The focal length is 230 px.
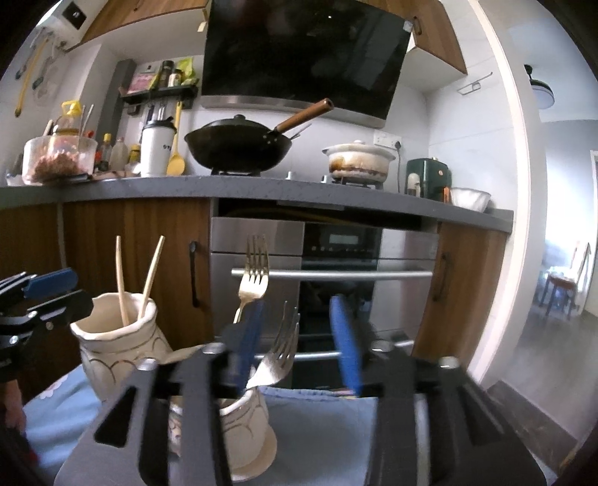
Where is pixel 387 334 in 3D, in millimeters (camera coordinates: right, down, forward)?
(253, 250, 594)

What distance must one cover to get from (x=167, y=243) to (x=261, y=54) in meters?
0.86

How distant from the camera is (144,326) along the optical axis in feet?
0.43

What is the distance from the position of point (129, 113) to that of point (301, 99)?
880 millimetres

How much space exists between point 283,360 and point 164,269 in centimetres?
43.8

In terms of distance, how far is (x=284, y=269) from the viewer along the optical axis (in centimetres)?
50.7

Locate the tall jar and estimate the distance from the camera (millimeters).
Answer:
[119,347], 112 millimeters

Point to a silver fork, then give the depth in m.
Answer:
(280, 354), 0.132 m

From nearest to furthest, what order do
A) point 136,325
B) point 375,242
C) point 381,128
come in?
point 136,325 < point 375,242 < point 381,128

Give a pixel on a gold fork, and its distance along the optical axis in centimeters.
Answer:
(253, 276), 20.0 centimeters

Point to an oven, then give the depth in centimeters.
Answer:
(328,268), 52.5 centimeters

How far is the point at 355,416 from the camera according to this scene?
21.6 cm

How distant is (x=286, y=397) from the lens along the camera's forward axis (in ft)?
0.80

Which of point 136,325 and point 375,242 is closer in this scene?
point 136,325

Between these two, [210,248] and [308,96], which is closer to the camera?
[210,248]

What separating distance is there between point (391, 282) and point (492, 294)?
575mm

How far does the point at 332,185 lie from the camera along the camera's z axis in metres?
0.46

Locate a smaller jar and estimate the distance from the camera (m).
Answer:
(242, 415), 0.121 m

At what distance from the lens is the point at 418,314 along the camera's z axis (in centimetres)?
60.3

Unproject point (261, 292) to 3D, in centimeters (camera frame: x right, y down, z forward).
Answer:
(-3.3, 3.9, 19.1)

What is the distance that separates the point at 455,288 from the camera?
0.62 m

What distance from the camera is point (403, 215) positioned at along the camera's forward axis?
60.3 centimetres
